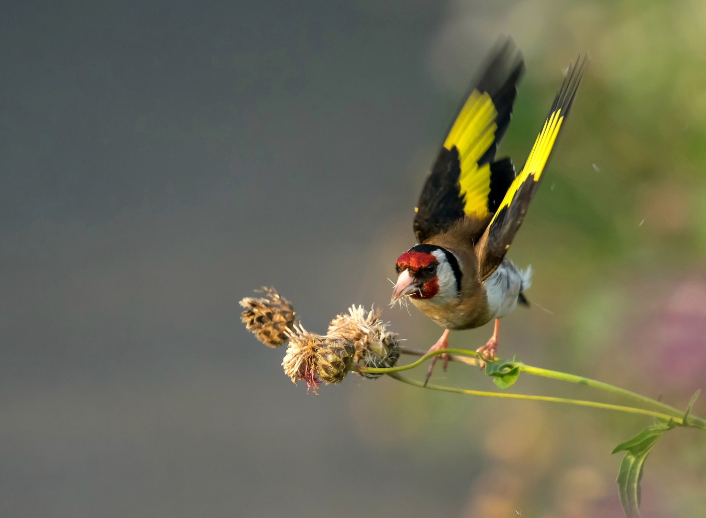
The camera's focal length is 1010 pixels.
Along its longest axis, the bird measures 15.1 centimeters.
